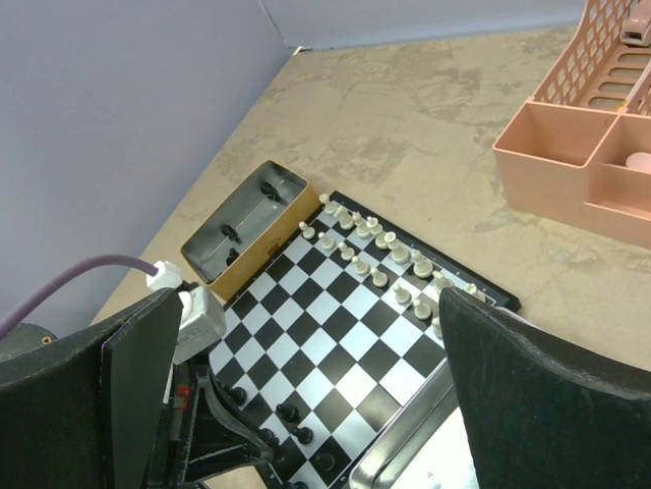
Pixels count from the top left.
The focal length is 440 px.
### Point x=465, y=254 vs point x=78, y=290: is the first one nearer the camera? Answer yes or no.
yes

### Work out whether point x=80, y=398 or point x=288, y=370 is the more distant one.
point x=288, y=370

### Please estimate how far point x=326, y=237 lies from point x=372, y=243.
roughly 5.8 centimetres

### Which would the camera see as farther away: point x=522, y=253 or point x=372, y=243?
point x=372, y=243

